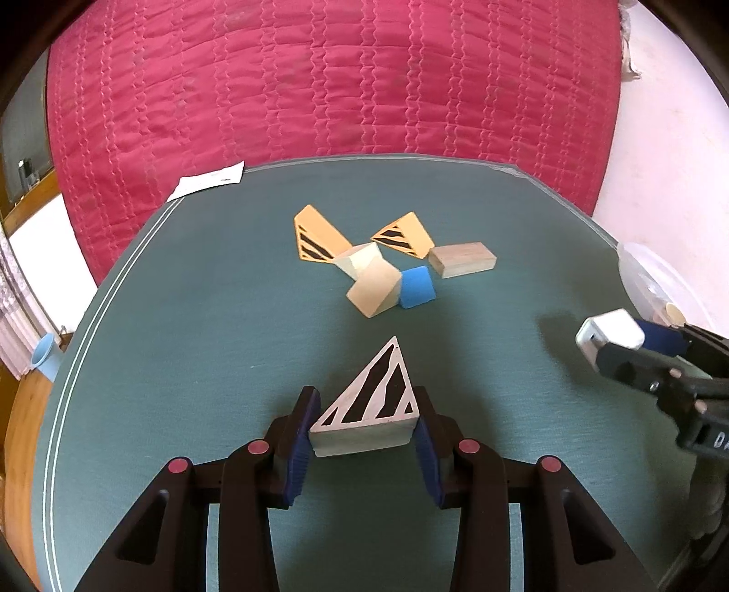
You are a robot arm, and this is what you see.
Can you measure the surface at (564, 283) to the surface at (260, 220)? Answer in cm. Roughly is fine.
Approximately 35 centimetres.
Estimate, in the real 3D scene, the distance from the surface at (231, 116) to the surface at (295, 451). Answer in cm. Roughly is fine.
Approximately 62 centimetres.
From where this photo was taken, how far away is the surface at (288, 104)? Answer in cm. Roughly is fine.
Approximately 43 centimetres.
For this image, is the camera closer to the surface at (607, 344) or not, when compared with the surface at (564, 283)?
Yes.
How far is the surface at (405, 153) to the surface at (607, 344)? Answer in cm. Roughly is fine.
Approximately 56 centimetres.
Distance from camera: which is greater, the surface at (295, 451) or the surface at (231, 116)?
The surface at (231, 116).
